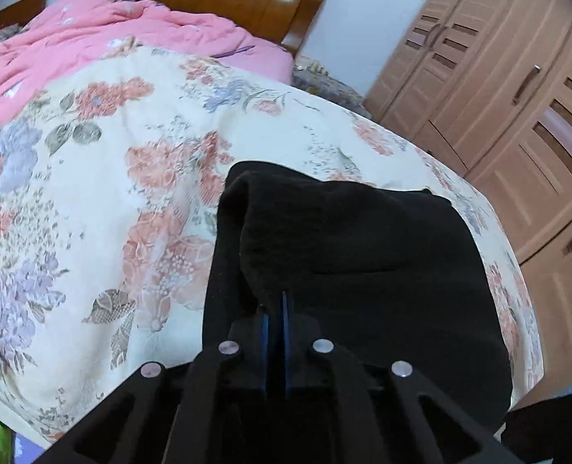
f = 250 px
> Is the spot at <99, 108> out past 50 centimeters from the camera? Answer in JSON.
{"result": false}
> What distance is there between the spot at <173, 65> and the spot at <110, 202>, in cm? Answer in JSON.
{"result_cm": 34.0}
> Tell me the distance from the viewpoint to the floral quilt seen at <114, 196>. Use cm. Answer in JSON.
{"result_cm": 17.1}
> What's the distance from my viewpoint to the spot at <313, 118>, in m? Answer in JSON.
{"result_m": 0.375}
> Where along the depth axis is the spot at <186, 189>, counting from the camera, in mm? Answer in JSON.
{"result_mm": 205}
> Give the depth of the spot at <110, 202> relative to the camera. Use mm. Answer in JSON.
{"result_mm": 167}
